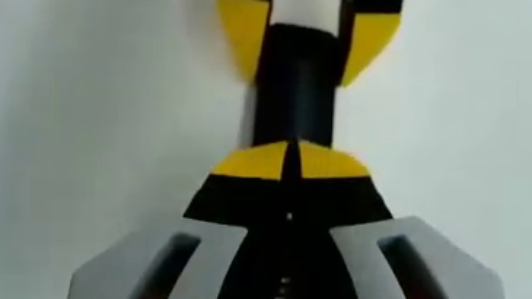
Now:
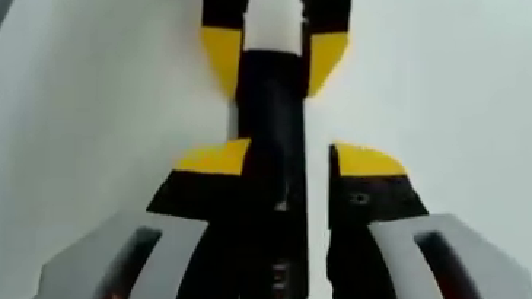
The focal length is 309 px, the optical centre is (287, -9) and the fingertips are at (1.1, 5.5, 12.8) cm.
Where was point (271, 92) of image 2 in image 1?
[298, 75]
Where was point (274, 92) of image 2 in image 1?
[301, 75]
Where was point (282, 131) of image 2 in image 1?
[306, 121]
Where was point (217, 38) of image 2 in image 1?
[238, 9]
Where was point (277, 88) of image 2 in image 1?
[305, 70]
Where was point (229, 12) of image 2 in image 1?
out of view
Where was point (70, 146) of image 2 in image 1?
[71, 130]
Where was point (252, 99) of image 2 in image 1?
[275, 81]
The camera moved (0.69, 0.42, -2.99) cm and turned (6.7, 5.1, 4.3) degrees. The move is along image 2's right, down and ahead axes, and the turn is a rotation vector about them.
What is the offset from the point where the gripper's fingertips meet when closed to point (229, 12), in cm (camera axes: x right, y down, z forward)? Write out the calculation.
Same point in image 1: out of view, so can't triangulate
Estimated depth ≈ 14.9 cm
Right of the camera = (x - centre x) · depth / focal length = (229 - 287) · 14.9 / 309 = -2.8 cm
Down from the camera = (y - centre y) · depth / focal length = (12 - (-9)) · 14.9 / 309 = 1.0 cm
From the fingertips = (right, down, depth) - fingertips = (-2.8, 1.0, 14.9) - (1.1, 5.5, 12.8) = (-3.9, -4.5, 2.1) cm
Would the fingertips close on that exact spot? no
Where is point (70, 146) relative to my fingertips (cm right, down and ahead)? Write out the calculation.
Same point in image 1: (71, 130)
Lens distortion: large, but it has little effect on this depth
With the camera's turn undone = (71, 130) rotated by (-6.7, -5.1, -4.3) degrees = (24, 208)
Parallax in y = 208 - 146 = 62 px
Pixels from centre = 208 - (-9) = 217 px
Depth = (focal length · move down - pixels from centre · move ahead) / parallax = (309 · 0.42 - 217 · (-2.99)) / 62 = (129.78 - (-648.83)) / 62 = 778.61 / 62 = 12.6 cm
Right of the camera ≈ -12.3 cm
Down from the camera ≈ 8.7 cm
From the fingertips = (right, down, depth) - fingertips = (-12.3, 8.7, 12.6) - (1.1, 5.5, 12.8) = (-13.4, 3.2, -0.2) cm
Would the fingertips close on that exact spot? no
